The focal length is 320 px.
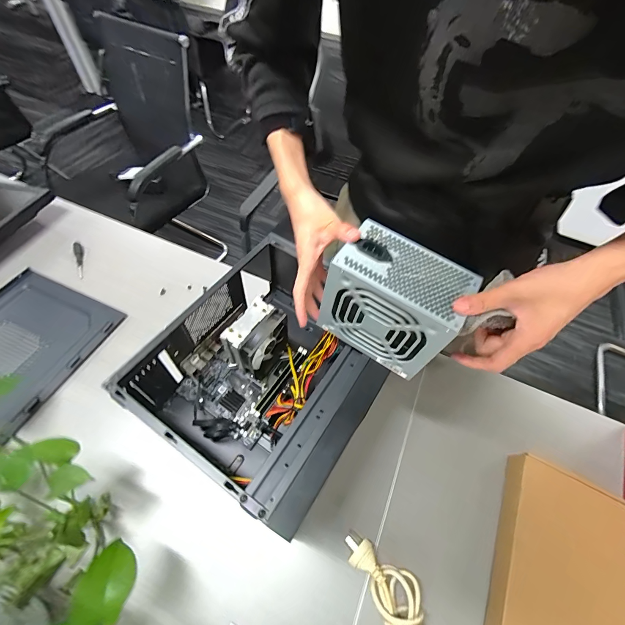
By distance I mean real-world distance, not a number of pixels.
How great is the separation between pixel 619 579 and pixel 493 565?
16.9 cm

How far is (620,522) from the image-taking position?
19.10 inches

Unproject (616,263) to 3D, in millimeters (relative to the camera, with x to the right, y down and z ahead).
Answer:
(262, -42, 275)

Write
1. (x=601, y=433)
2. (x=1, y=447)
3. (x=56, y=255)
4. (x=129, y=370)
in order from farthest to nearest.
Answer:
1. (x=56, y=255)
2. (x=601, y=433)
3. (x=1, y=447)
4. (x=129, y=370)

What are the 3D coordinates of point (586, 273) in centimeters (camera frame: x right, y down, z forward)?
(24.5, -3.5, 28.6)

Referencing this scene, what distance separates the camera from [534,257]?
17.12 inches

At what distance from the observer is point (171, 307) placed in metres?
0.710

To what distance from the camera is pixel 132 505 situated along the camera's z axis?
1.620ft

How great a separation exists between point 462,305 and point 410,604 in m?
0.395

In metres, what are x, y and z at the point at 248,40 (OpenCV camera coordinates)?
(-0.076, -0.324, 0.381)

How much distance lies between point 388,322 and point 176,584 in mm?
477

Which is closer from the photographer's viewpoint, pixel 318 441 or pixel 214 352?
pixel 318 441

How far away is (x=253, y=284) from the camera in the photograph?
2.217ft

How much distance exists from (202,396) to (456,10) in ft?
1.852

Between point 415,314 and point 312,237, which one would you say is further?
point 312,237

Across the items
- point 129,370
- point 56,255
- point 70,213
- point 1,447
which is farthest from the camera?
point 70,213

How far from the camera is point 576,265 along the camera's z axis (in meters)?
0.290

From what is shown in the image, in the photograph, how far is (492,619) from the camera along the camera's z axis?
417 mm

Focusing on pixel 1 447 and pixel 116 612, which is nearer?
pixel 116 612

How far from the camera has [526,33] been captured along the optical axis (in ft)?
0.645

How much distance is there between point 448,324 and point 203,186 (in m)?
1.436

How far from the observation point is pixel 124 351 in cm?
64.4

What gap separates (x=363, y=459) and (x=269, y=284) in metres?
0.384
